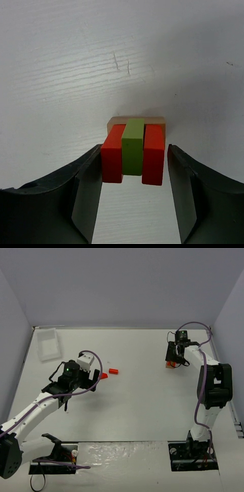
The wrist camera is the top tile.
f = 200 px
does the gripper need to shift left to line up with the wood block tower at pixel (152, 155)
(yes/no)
no
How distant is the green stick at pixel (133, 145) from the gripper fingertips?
1.1 in
